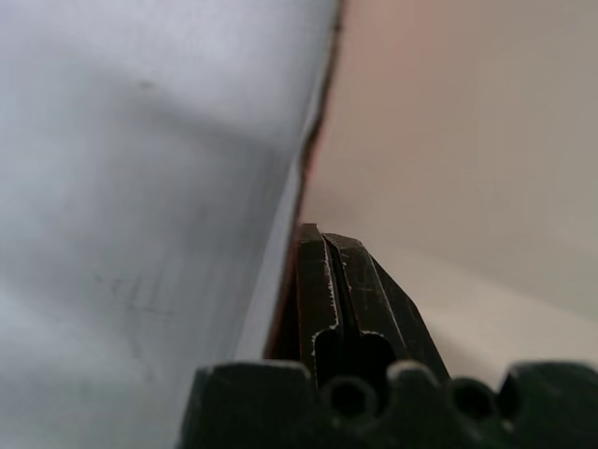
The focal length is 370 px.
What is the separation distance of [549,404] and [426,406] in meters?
0.015

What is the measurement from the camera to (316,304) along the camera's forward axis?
0.065m

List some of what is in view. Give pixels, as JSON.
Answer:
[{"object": "lid", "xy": [140, 188]}]

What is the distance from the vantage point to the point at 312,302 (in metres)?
0.065

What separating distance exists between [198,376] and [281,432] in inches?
0.49

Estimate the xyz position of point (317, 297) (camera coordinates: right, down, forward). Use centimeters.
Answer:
(0.4, 1.3, 6.6)

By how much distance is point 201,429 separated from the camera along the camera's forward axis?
0.043m

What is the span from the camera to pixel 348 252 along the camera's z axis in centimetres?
8.0

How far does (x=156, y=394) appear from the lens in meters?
0.119

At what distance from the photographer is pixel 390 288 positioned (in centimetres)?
7.3

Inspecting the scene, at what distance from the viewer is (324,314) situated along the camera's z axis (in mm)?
63

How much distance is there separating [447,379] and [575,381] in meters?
0.017

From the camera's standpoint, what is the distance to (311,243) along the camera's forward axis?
7.9 cm

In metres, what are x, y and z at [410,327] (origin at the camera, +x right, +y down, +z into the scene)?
(0.020, 0.018, 0.065)
